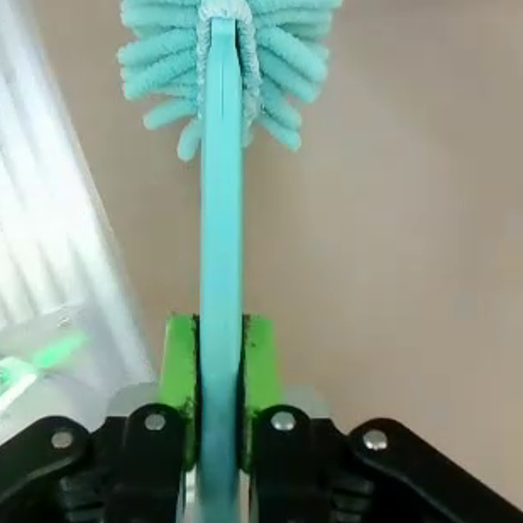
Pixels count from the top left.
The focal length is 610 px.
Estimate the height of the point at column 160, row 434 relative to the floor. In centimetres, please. 30 cm
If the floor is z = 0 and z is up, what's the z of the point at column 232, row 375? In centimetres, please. 28 cm
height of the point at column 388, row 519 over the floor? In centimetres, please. 31 cm
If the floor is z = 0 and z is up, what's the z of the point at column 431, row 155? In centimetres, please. 0 cm
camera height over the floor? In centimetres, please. 40 cm
